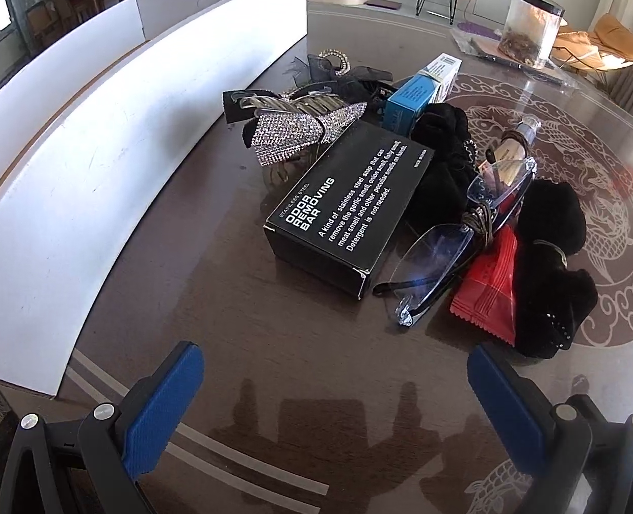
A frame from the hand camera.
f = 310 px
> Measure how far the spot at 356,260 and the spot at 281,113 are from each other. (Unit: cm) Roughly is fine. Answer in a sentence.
distance from the spot at 356,260 to the spot at 281,113 is roughly 9 centimeters
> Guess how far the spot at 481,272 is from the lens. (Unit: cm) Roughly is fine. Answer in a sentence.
The camera is separated from the spot at 481,272 by 15 centimeters.
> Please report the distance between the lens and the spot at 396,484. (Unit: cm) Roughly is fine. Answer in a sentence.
The spot at 396,484 appears at a camera distance of 12 centimeters.
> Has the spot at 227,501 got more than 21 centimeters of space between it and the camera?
No.
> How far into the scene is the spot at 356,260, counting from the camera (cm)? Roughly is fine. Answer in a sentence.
From where the picture was taken, the spot at 356,260 is about 15 centimeters away.
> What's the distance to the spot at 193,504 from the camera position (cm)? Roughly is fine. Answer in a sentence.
In this image, the depth of the spot at 193,504 is roughly 12 centimeters.
